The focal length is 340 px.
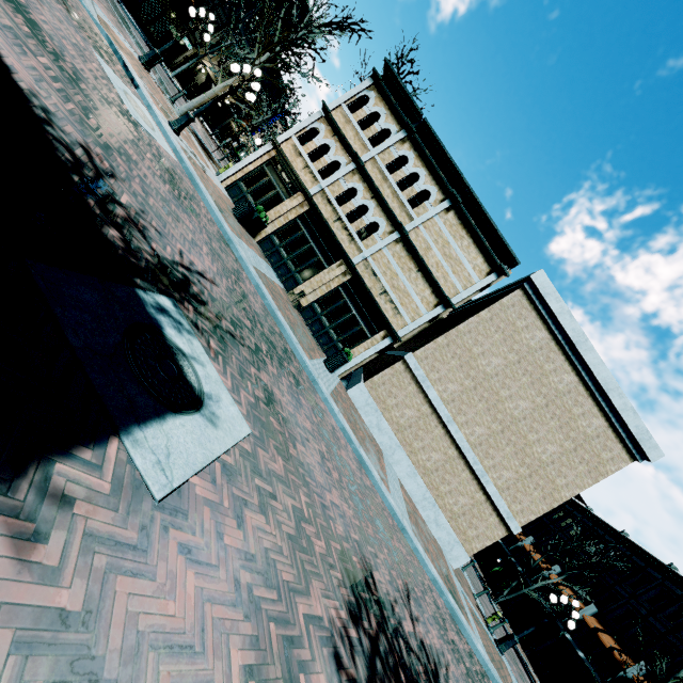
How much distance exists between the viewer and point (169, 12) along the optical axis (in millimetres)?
26984

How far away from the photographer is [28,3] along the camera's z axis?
5.92 meters

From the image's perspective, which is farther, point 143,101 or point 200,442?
point 143,101

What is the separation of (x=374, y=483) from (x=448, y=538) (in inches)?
327

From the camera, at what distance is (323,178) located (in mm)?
16500

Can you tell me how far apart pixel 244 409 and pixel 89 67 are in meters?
8.18

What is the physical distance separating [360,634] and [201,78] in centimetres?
2241

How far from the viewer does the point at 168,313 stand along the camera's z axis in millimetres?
4168

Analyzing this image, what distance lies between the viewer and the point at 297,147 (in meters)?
16.5

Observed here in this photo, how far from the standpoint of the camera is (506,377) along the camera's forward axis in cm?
1562

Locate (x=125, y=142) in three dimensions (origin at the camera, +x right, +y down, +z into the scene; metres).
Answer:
(-4.15, -3.82, 6.56)

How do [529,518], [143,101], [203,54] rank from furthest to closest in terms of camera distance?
1. [203,54]
2. [529,518]
3. [143,101]

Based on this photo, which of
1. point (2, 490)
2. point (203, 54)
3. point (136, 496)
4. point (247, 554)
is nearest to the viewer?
point (2, 490)

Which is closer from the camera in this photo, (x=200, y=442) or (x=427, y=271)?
(x=200, y=442)

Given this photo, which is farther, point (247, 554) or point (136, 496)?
point (247, 554)

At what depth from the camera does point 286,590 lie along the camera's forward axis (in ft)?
10.6

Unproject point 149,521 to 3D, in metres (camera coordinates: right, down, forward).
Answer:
(-1.27, 1.20, 2.27)

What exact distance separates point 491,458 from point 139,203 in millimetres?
16150

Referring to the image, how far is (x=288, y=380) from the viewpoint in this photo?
7.76m

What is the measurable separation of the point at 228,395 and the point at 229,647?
8.65 ft

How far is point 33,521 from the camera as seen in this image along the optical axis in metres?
1.67

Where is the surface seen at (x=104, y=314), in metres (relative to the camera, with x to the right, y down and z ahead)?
(-2.11, -0.24, 3.03)

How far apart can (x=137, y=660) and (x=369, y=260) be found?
1551 centimetres
